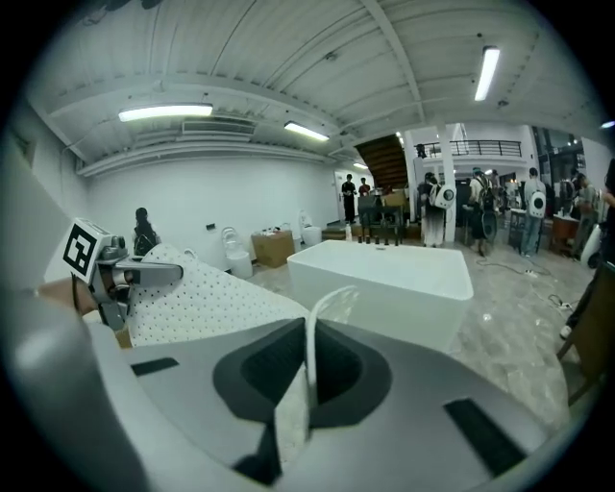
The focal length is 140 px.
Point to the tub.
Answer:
(384,280)

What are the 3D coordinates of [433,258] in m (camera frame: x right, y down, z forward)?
(1.029, 0.093, 0.975)

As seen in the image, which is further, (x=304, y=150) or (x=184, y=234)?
(x=304, y=150)

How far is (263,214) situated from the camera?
11.615ft

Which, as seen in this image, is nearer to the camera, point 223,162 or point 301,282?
point 301,282

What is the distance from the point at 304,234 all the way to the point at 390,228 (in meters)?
2.38

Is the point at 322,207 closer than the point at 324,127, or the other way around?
the point at 324,127

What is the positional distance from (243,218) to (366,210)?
307.9cm

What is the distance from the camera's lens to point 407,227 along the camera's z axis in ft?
10.65

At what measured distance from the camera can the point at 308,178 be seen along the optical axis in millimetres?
4512

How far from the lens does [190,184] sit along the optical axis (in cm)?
230.4

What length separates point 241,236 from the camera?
3.19 metres

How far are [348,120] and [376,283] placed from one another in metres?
3.69

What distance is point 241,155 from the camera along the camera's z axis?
2.82 m

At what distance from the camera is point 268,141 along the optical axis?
123.03 inches

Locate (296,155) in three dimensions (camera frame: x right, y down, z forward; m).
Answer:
(-0.335, -2.541, 3.584)

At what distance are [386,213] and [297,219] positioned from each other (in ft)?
8.48

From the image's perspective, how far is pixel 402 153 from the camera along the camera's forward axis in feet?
11.57
